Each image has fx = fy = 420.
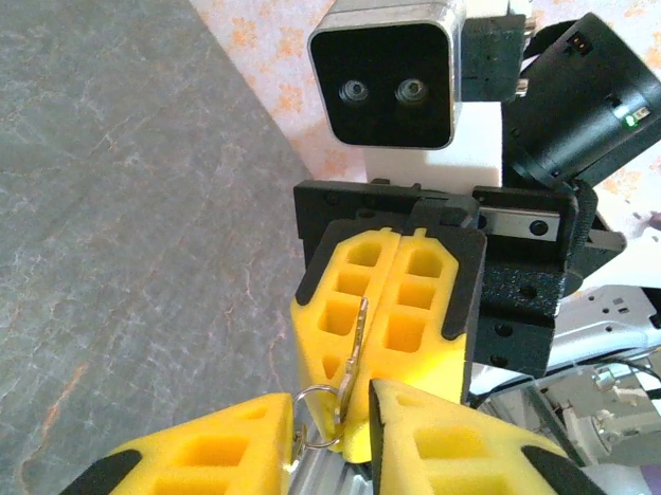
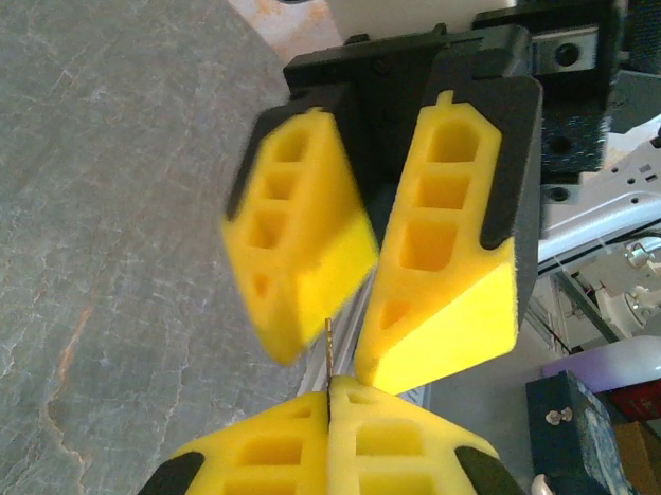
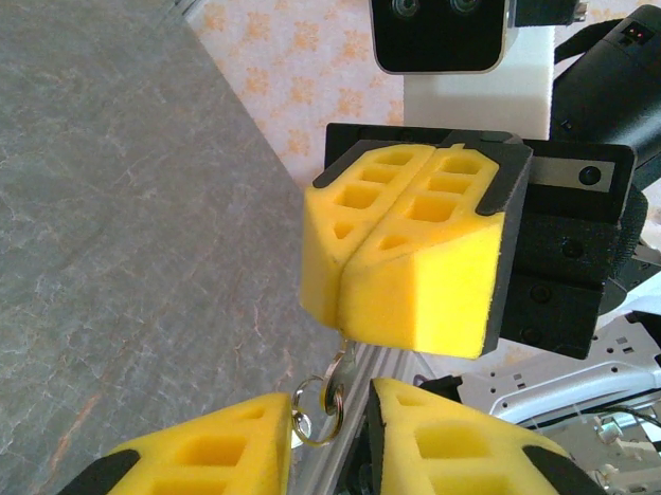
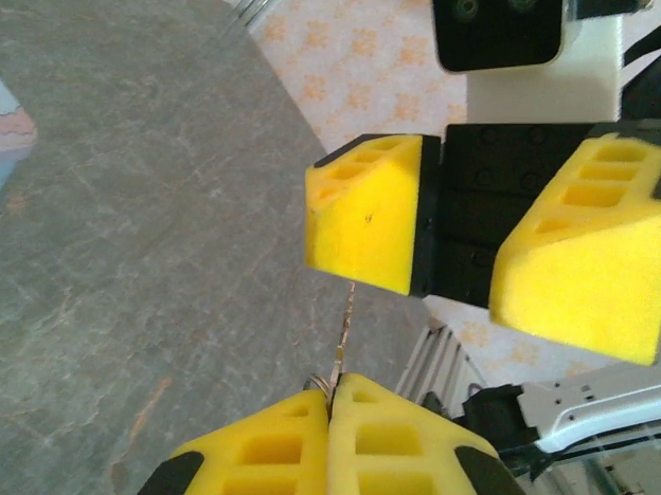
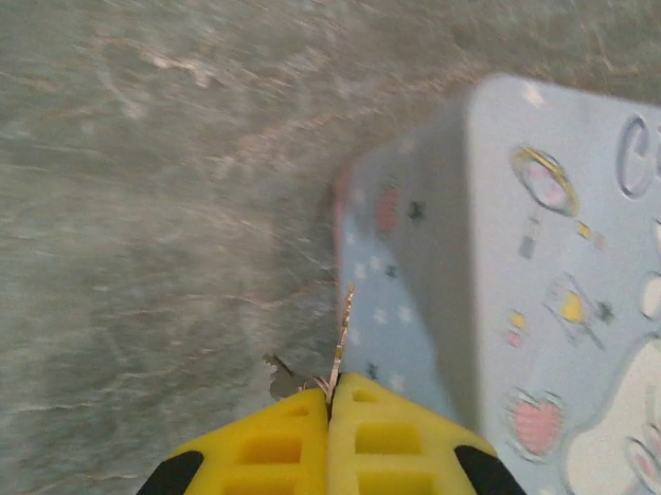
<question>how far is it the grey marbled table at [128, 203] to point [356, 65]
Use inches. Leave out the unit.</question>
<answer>4.0</answer>
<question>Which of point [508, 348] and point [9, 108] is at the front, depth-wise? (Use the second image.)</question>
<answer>point [508, 348]</answer>
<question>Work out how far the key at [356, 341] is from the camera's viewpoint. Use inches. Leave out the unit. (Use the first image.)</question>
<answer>4.3</answer>
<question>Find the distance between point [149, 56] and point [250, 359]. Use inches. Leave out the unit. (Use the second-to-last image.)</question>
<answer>15.2</answer>
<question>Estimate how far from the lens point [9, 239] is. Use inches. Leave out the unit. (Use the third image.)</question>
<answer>12.0</answer>
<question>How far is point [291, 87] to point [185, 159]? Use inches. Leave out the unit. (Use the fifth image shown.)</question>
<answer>1.9</answer>
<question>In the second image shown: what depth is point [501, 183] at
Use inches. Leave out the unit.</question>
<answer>3.2</answer>
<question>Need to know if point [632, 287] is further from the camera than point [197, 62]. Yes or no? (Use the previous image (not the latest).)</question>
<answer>No.</answer>
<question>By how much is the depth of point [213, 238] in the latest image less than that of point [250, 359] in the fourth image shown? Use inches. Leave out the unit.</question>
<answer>9.9</answer>
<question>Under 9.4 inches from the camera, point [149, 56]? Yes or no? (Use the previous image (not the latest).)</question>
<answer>No.</answer>
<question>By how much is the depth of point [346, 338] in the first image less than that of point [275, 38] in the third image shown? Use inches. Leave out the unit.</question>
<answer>25.4</answer>
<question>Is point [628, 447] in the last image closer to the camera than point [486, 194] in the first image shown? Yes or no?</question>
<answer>Yes.</answer>
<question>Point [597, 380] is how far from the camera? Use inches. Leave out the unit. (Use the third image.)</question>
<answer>15.9</answer>
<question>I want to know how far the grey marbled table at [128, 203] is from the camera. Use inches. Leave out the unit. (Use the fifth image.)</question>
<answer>5.1</answer>
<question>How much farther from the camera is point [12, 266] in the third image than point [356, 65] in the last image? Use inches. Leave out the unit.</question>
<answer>5.1</answer>
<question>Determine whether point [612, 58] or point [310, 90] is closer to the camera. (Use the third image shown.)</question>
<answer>point [612, 58]</answer>
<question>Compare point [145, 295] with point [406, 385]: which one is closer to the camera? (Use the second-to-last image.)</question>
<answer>point [145, 295]</answer>
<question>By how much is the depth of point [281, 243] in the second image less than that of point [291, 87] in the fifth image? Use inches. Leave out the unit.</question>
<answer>2.1</answer>
